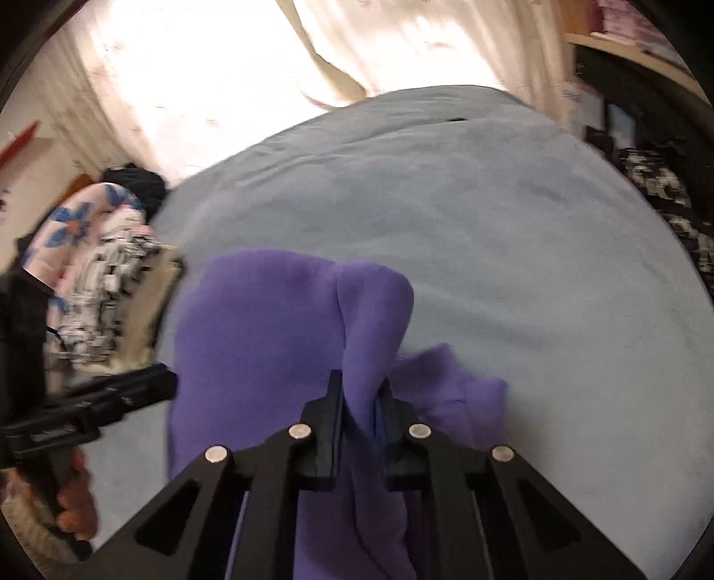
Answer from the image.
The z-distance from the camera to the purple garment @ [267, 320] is 5.5 inches.
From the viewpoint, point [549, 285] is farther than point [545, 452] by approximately 3.0 inches.
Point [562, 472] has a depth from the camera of 5.4 inches.
